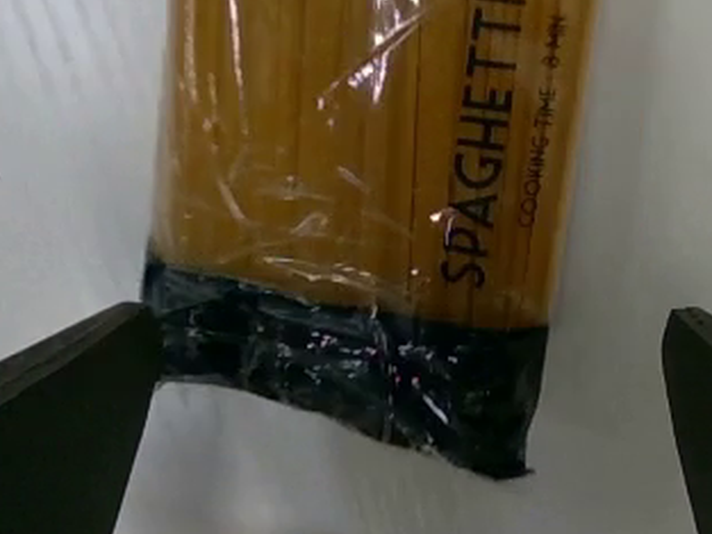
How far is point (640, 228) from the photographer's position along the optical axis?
0.172 metres

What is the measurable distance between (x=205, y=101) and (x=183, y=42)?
0.034ft

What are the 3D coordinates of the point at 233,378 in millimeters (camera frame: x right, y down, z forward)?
(-22, 20, 168)

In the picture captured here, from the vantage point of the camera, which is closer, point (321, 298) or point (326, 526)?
point (321, 298)

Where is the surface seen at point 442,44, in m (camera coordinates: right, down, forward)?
(0.014, -0.036, 0.142)

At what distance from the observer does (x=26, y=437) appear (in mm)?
111

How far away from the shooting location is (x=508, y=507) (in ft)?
0.639

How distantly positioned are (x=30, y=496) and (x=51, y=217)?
0.288ft

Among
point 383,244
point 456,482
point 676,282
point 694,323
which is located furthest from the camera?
point 456,482

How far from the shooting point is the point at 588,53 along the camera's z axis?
0.153 meters

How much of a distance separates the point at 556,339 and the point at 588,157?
0.038 meters

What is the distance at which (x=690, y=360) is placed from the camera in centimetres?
13.2

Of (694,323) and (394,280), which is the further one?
(394,280)

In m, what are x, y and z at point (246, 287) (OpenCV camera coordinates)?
(-0.019, 0.003, 0.161)

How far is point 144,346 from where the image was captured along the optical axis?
15.2 centimetres

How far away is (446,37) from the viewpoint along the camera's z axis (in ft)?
0.464

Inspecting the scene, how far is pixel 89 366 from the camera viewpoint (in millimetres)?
129

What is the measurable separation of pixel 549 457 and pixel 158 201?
3.80 inches

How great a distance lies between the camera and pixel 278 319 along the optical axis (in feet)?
0.531

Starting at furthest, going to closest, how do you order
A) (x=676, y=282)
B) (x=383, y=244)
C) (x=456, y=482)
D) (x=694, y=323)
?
1. (x=456, y=482)
2. (x=676, y=282)
3. (x=383, y=244)
4. (x=694, y=323)

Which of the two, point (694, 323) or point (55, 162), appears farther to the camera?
point (55, 162)

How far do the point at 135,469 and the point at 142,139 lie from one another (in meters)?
0.073
